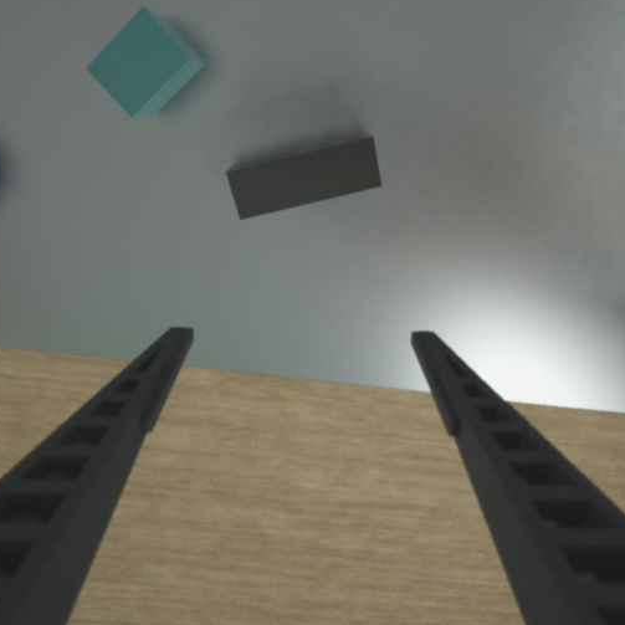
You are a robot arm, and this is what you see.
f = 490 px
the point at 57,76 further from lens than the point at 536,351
nope

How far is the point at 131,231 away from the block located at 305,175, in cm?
13.4 cm

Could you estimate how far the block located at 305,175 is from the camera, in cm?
30.1 cm

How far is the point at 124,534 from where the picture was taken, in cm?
171.0 cm

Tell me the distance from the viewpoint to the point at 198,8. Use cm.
28.8 cm

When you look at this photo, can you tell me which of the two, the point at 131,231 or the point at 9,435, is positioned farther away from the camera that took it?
the point at 9,435

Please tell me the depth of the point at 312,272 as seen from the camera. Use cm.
36.0 cm

